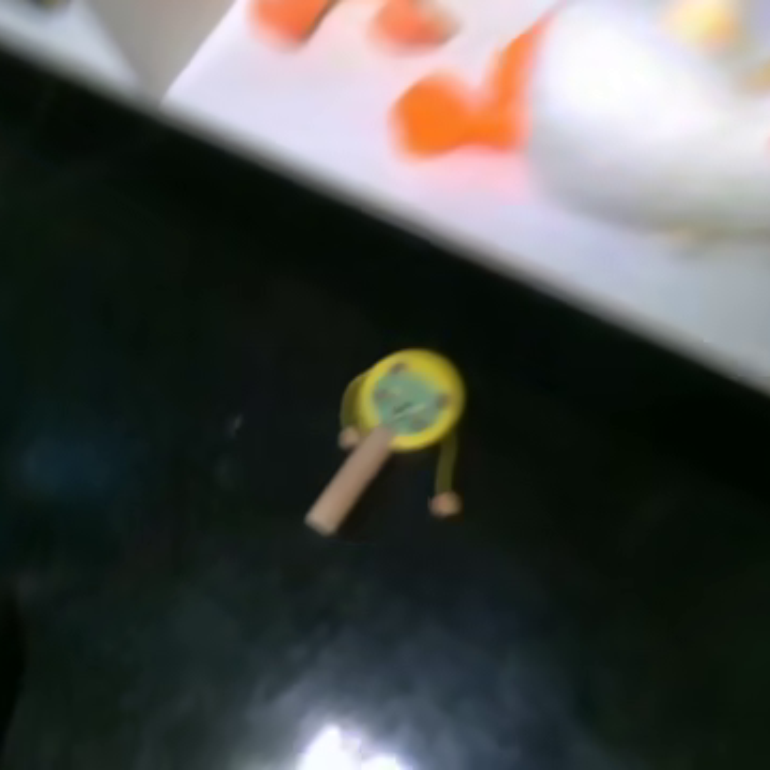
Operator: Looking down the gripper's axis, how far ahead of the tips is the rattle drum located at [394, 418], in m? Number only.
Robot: 0.228
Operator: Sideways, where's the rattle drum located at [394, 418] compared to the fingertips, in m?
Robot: right by 0.002
